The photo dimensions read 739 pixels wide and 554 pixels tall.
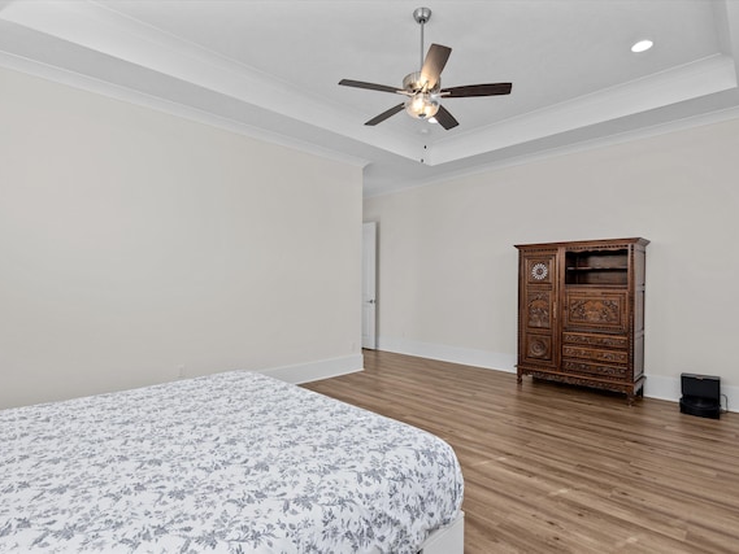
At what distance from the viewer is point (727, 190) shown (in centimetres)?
385

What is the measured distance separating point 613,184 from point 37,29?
546 cm

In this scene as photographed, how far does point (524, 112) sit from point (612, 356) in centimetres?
286

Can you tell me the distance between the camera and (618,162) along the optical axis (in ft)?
14.8

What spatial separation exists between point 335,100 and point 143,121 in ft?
6.12

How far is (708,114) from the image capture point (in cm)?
391

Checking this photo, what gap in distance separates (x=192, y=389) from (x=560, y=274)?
3904 millimetres

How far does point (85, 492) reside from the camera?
1.30 meters

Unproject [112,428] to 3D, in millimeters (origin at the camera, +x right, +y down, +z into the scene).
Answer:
(-1162, 688, 1825)

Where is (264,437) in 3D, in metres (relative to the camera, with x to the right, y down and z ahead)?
(-0.45, 0.69, 1.71)

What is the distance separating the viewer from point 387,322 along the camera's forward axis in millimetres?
7107

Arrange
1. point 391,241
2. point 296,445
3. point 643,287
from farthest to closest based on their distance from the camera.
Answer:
1. point 391,241
2. point 643,287
3. point 296,445

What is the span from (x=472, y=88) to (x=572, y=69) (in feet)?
5.24

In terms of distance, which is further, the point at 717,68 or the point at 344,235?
the point at 344,235

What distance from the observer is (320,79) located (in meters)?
3.85

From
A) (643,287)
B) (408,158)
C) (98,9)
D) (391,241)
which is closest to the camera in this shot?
(98,9)

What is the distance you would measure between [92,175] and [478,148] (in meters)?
4.22

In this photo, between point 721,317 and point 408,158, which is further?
point 408,158

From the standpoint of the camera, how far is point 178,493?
1.29m

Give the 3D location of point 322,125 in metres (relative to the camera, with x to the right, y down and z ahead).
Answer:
(-0.51, -1.67, 4.36)

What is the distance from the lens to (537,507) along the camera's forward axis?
2185mm

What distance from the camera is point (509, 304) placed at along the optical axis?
5404 mm

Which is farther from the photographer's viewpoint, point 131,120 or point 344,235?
point 344,235
